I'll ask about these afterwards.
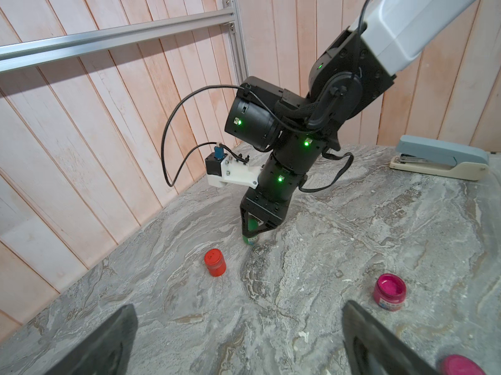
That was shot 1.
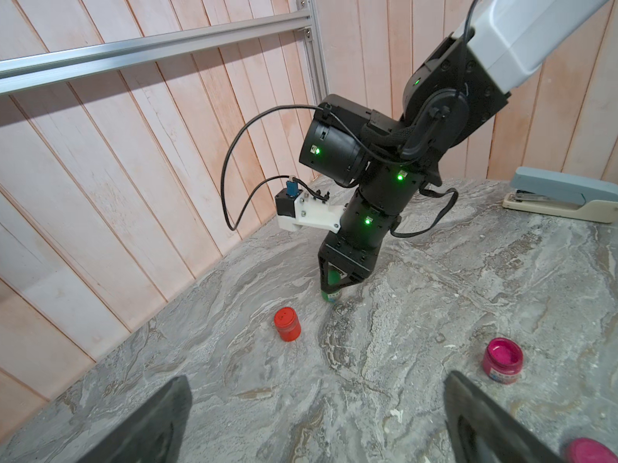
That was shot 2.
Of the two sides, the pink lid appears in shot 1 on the right.
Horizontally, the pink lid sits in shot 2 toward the right.
